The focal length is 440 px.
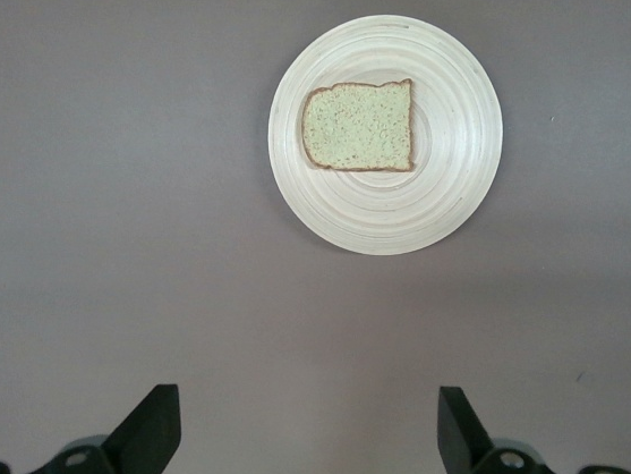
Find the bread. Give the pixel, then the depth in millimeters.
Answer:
(359, 125), 569 millimeters

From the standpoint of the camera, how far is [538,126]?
58.5cm

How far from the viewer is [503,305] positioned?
0.622 meters

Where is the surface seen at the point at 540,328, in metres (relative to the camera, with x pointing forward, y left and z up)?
(0.622, -0.330, -0.134)

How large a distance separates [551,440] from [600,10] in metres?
0.614

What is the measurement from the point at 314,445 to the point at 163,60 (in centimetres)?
60.6

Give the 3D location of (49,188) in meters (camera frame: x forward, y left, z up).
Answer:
(0.654, 0.386, 0.070)

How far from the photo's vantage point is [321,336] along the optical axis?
652mm

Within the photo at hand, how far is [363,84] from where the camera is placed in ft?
1.848

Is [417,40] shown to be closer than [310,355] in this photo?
Yes

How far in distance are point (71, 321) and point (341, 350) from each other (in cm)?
41.4

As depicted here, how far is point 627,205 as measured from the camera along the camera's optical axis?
58.7cm

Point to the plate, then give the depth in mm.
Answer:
(446, 172), 580 mm

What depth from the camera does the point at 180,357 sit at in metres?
0.675

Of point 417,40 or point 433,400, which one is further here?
point 433,400

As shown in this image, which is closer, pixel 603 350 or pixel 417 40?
pixel 417 40

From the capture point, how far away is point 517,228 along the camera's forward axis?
0.606 meters

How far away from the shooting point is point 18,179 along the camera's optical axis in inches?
25.80

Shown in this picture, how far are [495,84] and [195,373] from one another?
60.3 centimetres
